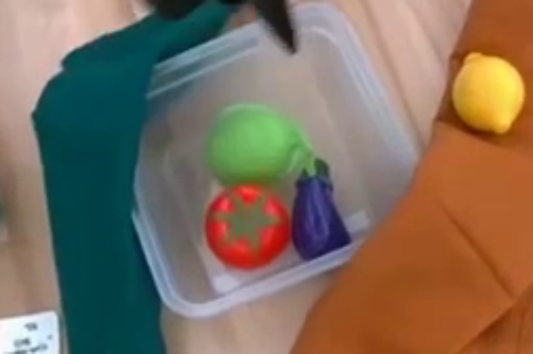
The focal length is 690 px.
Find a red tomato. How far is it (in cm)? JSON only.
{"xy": [249, 213], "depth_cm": 42.9}
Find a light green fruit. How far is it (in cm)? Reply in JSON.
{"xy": [258, 150], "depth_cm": 44.2}
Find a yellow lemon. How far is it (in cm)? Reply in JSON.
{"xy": [487, 85], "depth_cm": 43.7}
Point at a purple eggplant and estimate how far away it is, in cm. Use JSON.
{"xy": [319, 228], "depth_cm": 43.6}
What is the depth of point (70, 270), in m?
0.449
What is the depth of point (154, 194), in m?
0.494
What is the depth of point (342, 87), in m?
0.495
